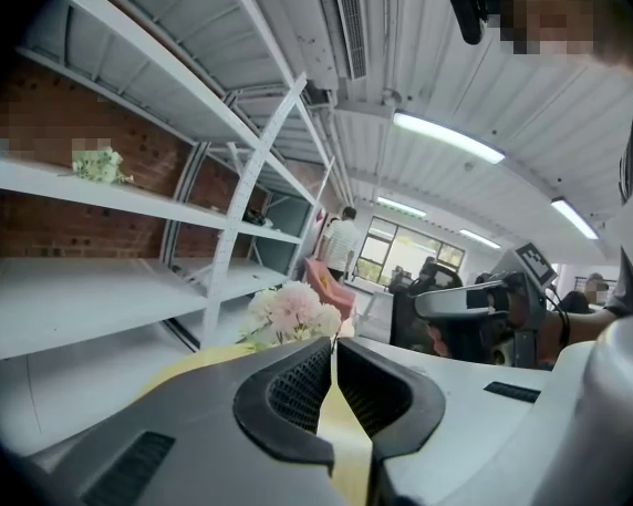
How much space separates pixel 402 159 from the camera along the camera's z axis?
2.458m

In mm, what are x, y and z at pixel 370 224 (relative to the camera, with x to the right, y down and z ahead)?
(1813, -988, 5458)

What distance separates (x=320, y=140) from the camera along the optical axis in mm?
2154

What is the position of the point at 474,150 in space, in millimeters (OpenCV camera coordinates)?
(1538, -1045, 1093)

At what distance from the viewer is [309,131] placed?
43.59 inches

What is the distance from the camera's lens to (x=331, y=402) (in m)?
0.337

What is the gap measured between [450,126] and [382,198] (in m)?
2.639

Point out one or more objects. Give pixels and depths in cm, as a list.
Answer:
- flowers [293, 309]: 20.6 cm

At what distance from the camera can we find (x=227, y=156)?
43.45 inches

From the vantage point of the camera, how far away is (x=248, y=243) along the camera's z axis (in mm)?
1915

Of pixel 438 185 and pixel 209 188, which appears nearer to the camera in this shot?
pixel 209 188

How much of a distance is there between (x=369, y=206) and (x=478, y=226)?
133.70 inches

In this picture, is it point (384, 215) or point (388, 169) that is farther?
point (384, 215)

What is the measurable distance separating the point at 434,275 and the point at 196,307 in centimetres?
115.7

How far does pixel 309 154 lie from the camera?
1.543 metres

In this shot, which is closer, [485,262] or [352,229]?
[352,229]

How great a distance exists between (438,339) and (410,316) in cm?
70.9

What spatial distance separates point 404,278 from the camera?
430.6 cm
